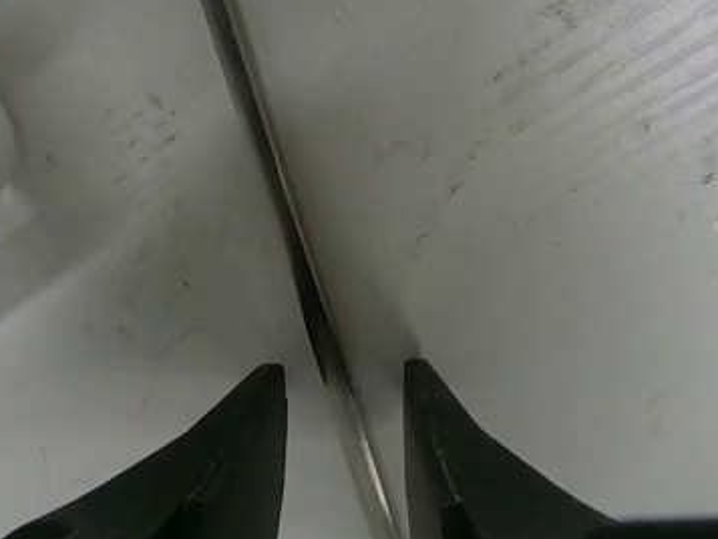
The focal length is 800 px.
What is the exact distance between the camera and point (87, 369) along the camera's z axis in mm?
157

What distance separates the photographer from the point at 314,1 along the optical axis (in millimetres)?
114

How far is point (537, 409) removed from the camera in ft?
0.499

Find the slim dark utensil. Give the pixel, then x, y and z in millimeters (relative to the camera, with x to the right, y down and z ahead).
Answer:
(252, 89), at (-16, -27, 122)

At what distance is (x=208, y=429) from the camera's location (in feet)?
0.353

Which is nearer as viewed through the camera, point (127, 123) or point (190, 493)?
point (190, 493)

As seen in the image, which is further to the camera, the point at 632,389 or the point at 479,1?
the point at 632,389

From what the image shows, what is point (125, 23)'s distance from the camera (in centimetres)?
11.8

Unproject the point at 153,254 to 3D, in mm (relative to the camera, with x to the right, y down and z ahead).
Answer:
(-36, -3, 141)

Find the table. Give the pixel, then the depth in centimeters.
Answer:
[690, 89], 11.5 centimeters

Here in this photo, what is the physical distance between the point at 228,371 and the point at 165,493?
69 millimetres

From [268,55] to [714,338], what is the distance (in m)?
0.091

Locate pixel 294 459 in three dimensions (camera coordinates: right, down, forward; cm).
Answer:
(-1.3, 4.0, 16.6)

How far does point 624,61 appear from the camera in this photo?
11.4 centimetres

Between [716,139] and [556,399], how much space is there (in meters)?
0.057

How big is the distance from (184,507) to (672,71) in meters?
0.089

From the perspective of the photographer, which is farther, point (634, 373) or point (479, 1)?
point (634, 373)

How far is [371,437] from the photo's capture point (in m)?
0.160

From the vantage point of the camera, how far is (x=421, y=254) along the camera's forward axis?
0.135 meters
